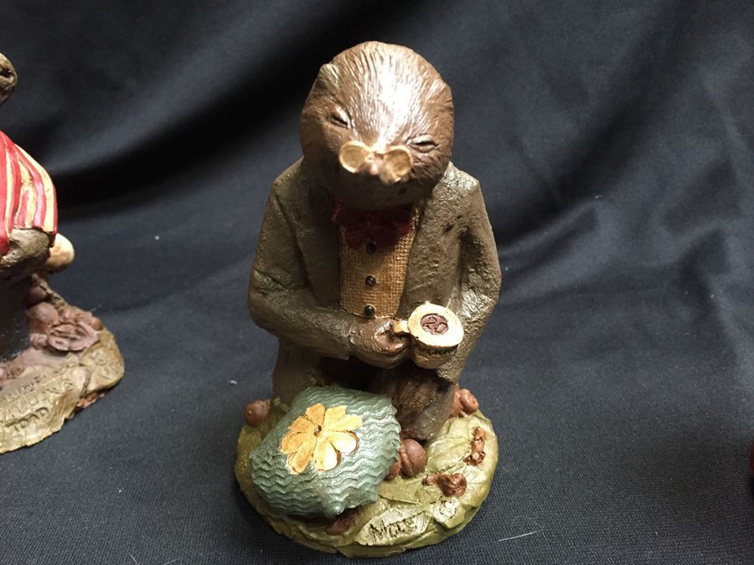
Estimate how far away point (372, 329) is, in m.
0.20
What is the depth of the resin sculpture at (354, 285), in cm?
25.5
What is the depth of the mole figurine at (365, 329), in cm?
25.5
